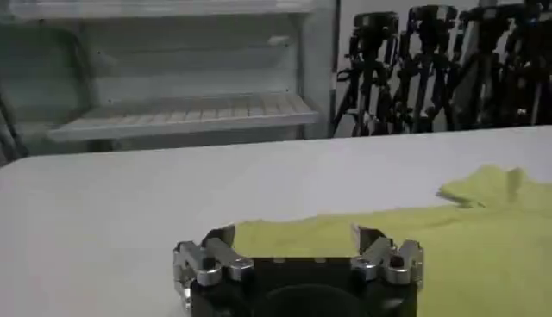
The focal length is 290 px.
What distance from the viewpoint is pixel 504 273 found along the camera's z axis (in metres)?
0.27

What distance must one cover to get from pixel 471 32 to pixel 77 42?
170.3cm

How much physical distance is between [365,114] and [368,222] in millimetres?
879

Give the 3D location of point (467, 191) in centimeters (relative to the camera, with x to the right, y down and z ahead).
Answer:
(26.6, 4.1, 39.5)

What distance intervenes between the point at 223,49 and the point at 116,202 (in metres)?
1.01

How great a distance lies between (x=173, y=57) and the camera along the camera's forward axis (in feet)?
4.01

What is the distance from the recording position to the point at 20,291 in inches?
10.51

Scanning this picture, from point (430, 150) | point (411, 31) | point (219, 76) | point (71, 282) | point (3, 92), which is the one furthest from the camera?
point (219, 76)

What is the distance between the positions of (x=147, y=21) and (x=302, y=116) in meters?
0.77

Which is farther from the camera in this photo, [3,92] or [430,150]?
[3,92]

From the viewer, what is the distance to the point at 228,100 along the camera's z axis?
4.016ft

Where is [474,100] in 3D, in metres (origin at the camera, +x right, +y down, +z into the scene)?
(0.872, -0.273, 1.244)

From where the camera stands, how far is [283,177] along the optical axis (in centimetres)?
45.6

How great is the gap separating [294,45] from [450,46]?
768mm

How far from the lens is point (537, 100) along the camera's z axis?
1226 mm

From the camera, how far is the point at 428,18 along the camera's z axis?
111.2 centimetres

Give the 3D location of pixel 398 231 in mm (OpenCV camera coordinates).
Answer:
(139, 80, 326)

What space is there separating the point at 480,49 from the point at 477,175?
3.551 ft

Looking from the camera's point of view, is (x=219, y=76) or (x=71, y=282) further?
(x=219, y=76)

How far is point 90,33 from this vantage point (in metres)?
1.15

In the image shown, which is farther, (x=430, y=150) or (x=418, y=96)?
(x=418, y=96)

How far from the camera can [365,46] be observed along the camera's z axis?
111.0 centimetres

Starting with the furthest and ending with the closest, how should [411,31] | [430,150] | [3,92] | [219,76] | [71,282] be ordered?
1. [219,76]
2. [411,31]
3. [3,92]
4. [430,150]
5. [71,282]
